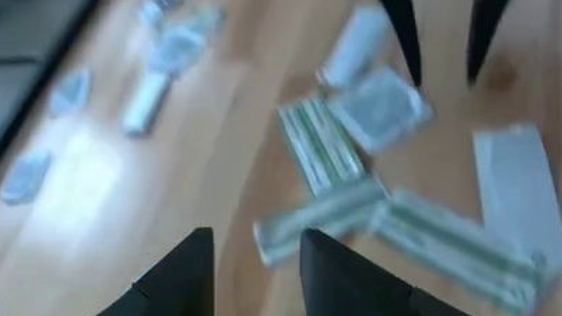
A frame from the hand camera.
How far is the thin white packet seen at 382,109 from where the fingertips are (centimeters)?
23.9 cm

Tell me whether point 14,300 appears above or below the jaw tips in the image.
below

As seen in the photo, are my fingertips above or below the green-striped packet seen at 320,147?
below

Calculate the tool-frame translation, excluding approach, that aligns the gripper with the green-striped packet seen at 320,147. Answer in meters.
right: 0.061 m, down: 0.036 m

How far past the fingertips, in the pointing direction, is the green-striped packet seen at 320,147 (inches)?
8.4 in

